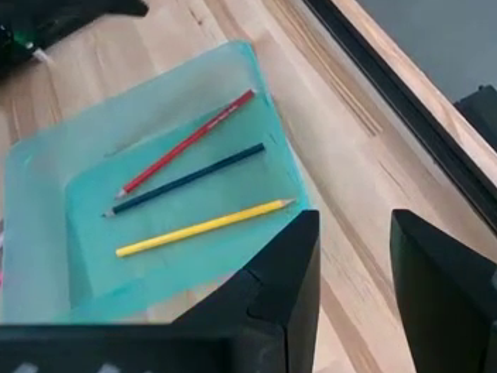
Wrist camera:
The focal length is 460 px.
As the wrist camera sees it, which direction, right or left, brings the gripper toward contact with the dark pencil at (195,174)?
Left
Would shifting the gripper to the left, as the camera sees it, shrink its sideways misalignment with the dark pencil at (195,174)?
Yes
